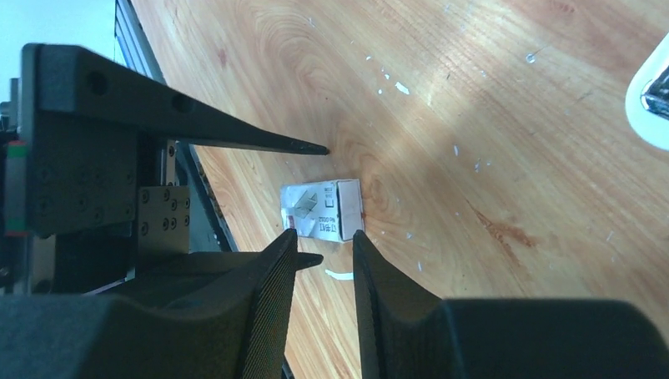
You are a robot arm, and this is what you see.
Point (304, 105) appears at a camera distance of 22 cm.
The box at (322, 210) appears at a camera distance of 19 cm.
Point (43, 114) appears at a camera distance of 11 cm.
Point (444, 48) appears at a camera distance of 14 cm.
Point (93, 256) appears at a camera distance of 15 cm.
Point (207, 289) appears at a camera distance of 9 cm.
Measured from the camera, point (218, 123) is 16 cm away.
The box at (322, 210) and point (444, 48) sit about 9 cm from each other.
